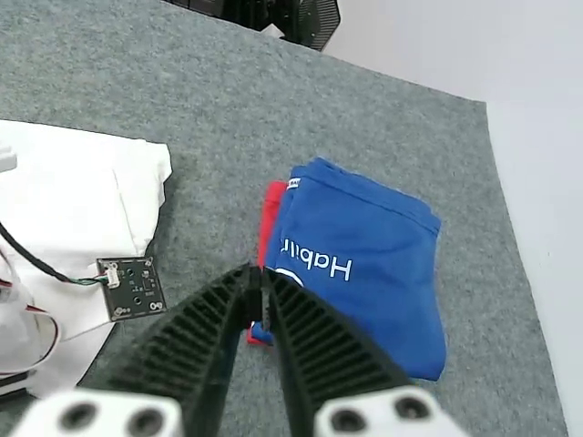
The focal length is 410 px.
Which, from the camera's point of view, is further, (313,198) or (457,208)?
(457,208)

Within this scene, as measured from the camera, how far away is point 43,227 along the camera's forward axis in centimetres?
34.4

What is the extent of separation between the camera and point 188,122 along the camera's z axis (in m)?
0.443

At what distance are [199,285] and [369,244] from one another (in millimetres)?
165

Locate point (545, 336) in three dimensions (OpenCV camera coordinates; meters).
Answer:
(0.322, 0.154, 0.515)

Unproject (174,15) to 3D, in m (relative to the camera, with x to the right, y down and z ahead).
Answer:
(-0.135, -0.237, 0.500)

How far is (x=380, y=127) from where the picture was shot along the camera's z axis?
0.564m

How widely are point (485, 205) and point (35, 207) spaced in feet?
1.779

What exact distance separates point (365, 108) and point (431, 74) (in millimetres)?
340

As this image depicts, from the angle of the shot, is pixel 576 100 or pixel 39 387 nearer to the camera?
pixel 39 387

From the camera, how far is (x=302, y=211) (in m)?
0.395

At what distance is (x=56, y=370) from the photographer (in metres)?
0.307

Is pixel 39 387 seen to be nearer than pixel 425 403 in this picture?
No

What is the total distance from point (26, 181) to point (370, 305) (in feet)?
1.043

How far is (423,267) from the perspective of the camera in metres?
0.405

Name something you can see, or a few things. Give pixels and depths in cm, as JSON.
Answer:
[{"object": "folded blue shirt", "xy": [364, 255], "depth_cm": 39.5}]

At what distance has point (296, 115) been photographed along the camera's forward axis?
0.511 m

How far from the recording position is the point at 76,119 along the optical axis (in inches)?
15.56
